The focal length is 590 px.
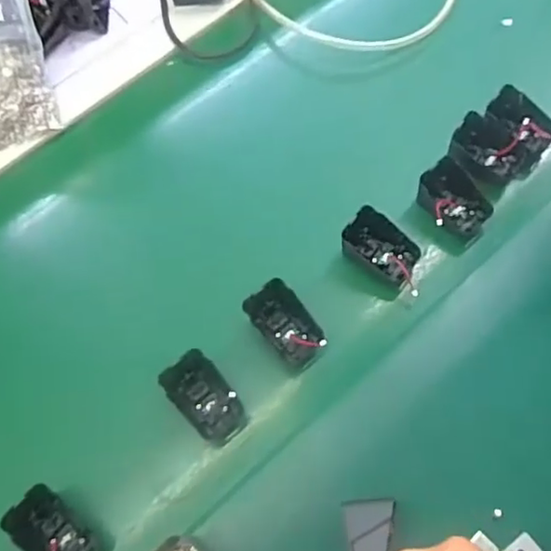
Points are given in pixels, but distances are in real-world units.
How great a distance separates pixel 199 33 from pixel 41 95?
183 millimetres

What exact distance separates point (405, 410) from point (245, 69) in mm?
429

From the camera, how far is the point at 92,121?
0.644 metres

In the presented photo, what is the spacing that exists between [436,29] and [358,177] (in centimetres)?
18.2

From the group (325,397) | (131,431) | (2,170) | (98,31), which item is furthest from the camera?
(131,431)

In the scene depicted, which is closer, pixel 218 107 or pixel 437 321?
pixel 437 321

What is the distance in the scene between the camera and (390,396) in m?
0.502

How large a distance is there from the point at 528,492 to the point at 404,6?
21.87 inches

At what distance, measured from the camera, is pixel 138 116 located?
2.184ft

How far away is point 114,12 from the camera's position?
69.8 centimetres

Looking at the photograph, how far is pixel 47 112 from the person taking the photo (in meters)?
0.631

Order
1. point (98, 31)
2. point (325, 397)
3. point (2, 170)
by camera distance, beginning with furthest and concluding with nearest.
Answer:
point (98, 31) > point (2, 170) > point (325, 397)

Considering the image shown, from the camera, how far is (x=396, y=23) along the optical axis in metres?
0.721

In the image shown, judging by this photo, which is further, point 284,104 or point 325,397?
point 284,104

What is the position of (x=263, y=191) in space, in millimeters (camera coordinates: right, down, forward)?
(-14, -102, 738)

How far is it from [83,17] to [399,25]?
1.175ft

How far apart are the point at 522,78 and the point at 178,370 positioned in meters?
0.494

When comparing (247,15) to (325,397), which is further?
(247,15)

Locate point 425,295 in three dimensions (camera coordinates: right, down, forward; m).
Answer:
(0.136, 0.019, 0.532)

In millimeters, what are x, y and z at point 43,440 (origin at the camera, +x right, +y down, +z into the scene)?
(-379, 271, 951)

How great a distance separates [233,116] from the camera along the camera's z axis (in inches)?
27.94

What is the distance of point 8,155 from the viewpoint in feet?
2.048

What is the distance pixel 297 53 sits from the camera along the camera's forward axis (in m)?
0.699
